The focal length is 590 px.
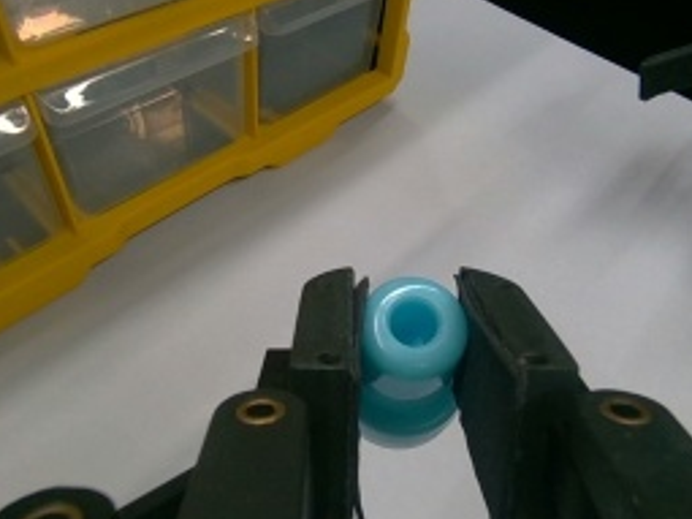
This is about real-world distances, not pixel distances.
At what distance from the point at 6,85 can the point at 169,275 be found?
123 mm

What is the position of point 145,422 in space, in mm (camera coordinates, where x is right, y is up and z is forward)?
(-91, -74, 263)

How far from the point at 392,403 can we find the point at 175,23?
23.9 centimetres

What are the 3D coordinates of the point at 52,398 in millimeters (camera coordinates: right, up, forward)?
(-134, -63, 266)

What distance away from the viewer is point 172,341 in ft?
0.961

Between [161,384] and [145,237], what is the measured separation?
96 millimetres

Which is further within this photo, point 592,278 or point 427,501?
point 592,278

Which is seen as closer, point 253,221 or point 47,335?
point 47,335

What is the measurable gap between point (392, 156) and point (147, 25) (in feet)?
0.625

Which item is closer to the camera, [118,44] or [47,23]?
[47,23]

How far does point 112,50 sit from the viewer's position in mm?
253

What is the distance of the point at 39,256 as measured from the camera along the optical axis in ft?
0.940

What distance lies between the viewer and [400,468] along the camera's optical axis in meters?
0.263

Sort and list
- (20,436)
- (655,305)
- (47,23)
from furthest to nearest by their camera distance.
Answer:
(655,305) → (20,436) → (47,23)

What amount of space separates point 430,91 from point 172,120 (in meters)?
0.227

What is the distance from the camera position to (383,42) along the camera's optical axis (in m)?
0.413

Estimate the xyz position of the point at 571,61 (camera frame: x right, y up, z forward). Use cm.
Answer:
(19.7, 17.3, 52.2)

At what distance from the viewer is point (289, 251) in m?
0.340

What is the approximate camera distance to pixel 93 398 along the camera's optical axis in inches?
10.55

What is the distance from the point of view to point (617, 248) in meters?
0.374

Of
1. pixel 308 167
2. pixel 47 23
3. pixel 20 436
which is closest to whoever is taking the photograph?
pixel 47 23

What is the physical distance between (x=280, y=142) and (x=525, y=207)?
16.4 centimetres

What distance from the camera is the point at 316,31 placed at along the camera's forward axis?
360 millimetres
